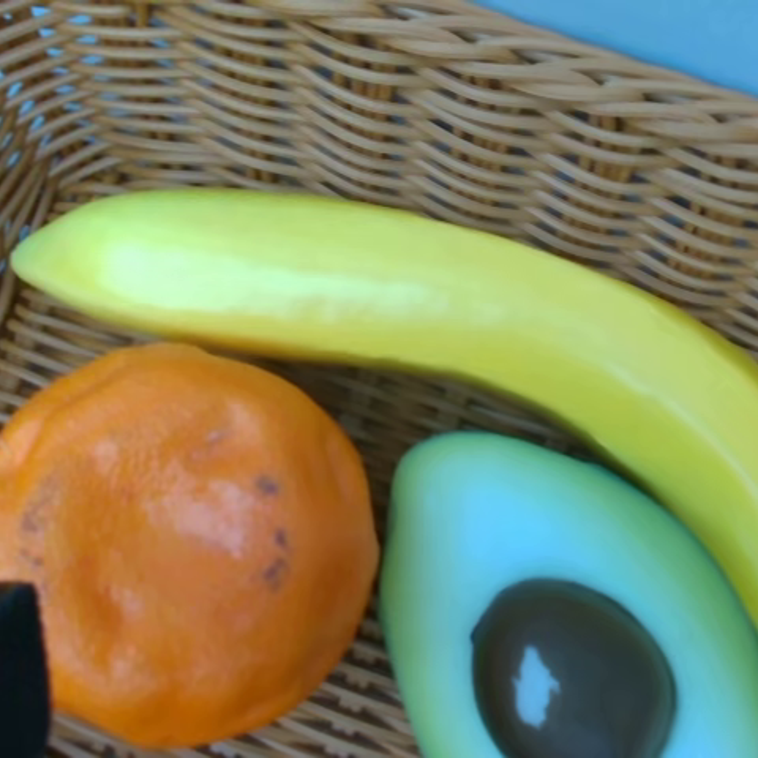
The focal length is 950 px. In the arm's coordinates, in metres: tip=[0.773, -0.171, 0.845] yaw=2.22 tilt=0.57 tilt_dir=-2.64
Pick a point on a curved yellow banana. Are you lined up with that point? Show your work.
Curved yellow banana: pixel (277, 275)
Spot straight below the gripper: (391, 602)
Gap right in the picture ≈ -0.023 m
Gap up in the picture ≈ 0.062 m
Picture right, in the arm's axes = (cos(yaw), sin(yaw)) = (cos(2.22), sin(2.22)) = (-0.605, 0.797)
Picture up, in the arm's axes = (-sin(yaw), cos(yaw)) = (-0.797, -0.605)
Move = gap right × picture right + gap up × picture up = -0.023 × (-0.605, 0.797) + 0.062 × (-0.797, -0.605) = (-0.035, -0.056) m
Target = tip + move = (0.773, -0.171) + (-0.035, -0.056) = (0.738, -0.227) m
Length of the move = √((-0.035)² + (-0.056)²) = 0.066 m
Lined up (within 0.02 m)? 0.066 ≥ 0.02, so no
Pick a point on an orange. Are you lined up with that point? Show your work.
Orange: pixel (179, 501)
Spot straight below the gripper: (391, 602)
Gap right in the picture ≈ -0.037 m
Gap up in the picture ≈ 0.018 m
Picture right, in the arm's axes = (cos(yaw), sin(yaw)) = (cos(2.22), sin(2.22)) = (-0.605, 0.797)
Picture up, in the arm's axes = (-sin(yaw), cos(yaw)) = (-0.797, -0.605)
Move = gap right × picture right + gap up × picture up = -0.037 × (-0.605, 0.797) + 0.018 × (-0.797, -0.605) = (0.008, -0.040) m
Target = tip + move = (0.773, -0.171) + (0.008, -0.040) = (0.781, -0.211) m
Length of the move = √(0.008² + (-0.040)²) = 0.041 m
Lined up (within 0.02 m)? 0.041 ≥ 0.02, so no
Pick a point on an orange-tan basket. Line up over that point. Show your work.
Orange-tan basket: pixel (750, 212)
Spot straight below the gripper: (391, 602)
Gap right in the picture ≈ 0.070 m
Gap up in the picture ≈ 0.075 m
Picture right, in the arm's axes = (cos(yaw), sin(yaw)) = (cos(2.22), sin(2.22)) = (-0.605, 0.797)
Picture up, in the arm's axes = (-sin(yaw), cos(yaw)) = (-0.797, -0.605)
Move = gap right × picture right + gap up × picture up = 0.070 × (-0.605, 0.797) + 0.075 × (-0.797, -0.605) = (-0.102, 0.010) m
Target = tip + move = (0.773, -0.171) + (-0.102, 0.010) = (0.671, -0.161) m
Length of the move = √((-0.102)² + 0.010²) = 0.102 m
Lined up before moving (within 0.02 m)? 0.102 ≥ 0.02, so no
